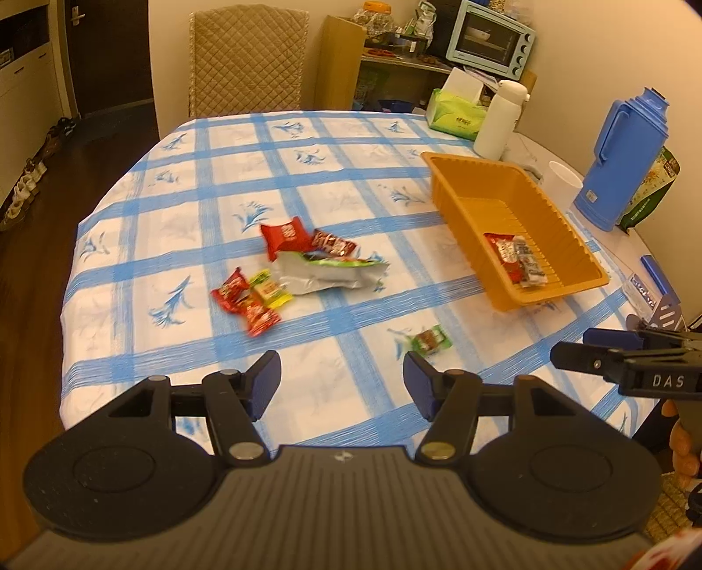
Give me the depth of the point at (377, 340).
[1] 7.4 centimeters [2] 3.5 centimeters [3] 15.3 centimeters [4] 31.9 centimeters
[4] 31.9 centimeters
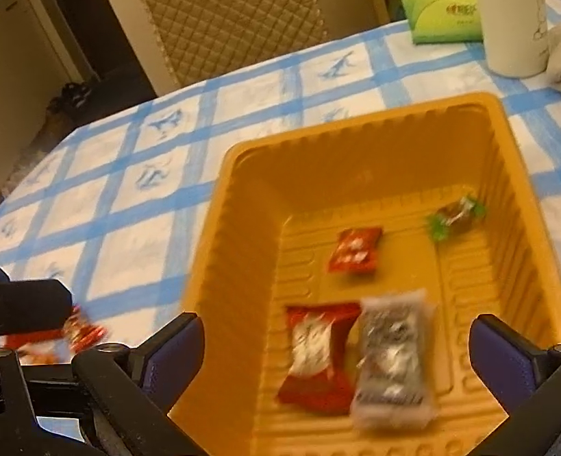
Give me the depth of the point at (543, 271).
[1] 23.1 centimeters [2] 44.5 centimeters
[1] 23.1 centimeters
